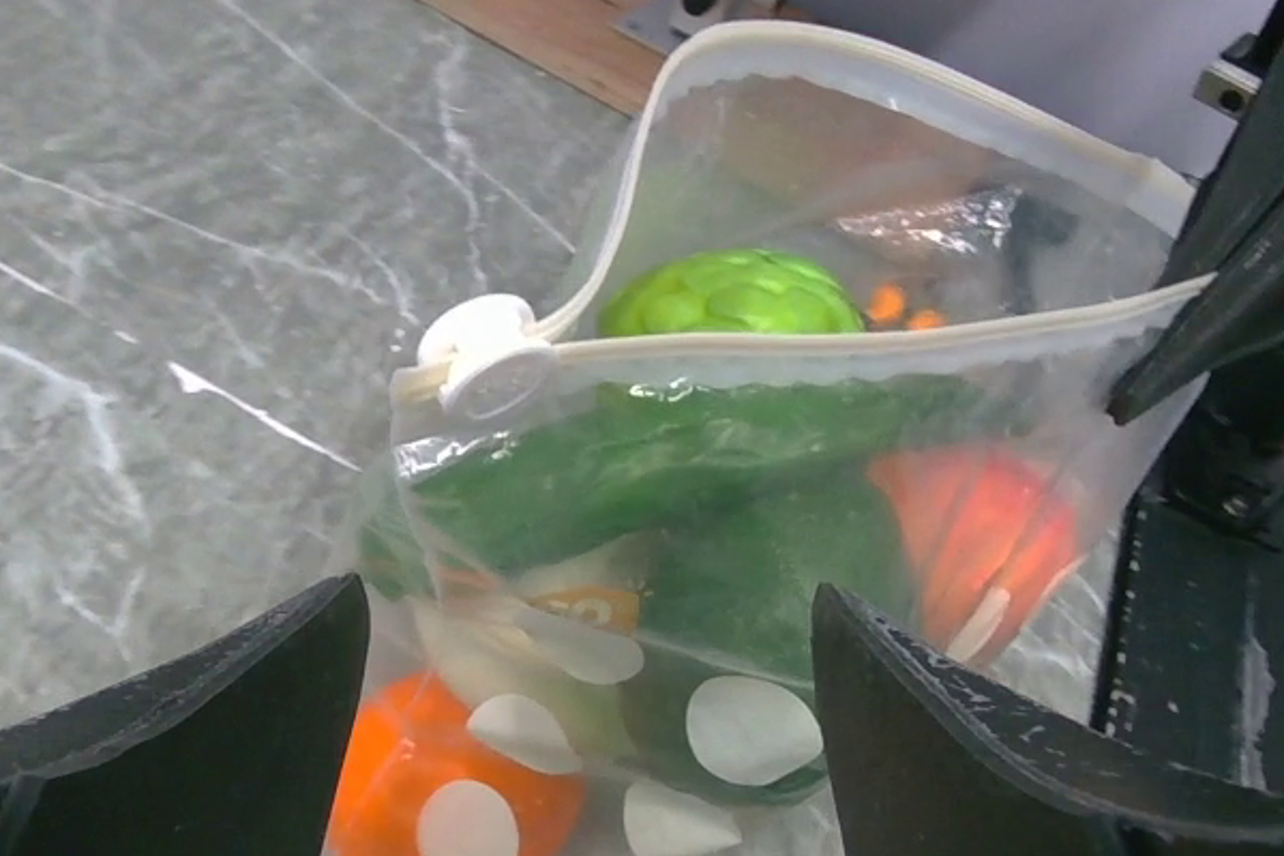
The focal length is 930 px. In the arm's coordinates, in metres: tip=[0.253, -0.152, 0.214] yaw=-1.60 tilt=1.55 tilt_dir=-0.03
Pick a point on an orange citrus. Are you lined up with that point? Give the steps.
Orange citrus: pixel (438, 779)
Spot straight below the gripper: (516, 824)
Error right in the picture ≈ -0.021 m
Error up in the picture ≈ 0.011 m
Picture right, in the arm's axes = (cos(yaw), sin(yaw)) = (cos(-1.60), sin(-1.60)) = (-0.029, -1.000)
Picture up, in the arm's axes = (-sin(yaw), cos(yaw)) = (1.000, -0.029)
Move = error right × picture right + error up × picture up = -0.021 × (-0.029, -1.000) + 0.011 × (1.000, -0.029) = (0.012, 0.021) m
Target = tip + move = (0.253, -0.152) + (0.012, 0.021) = (0.265, -0.131) m
Distance to move = √(0.012² + 0.021²) = 0.024 m
Lined up (within 0.02 m)? 0.024 ≥ 0.02, so no
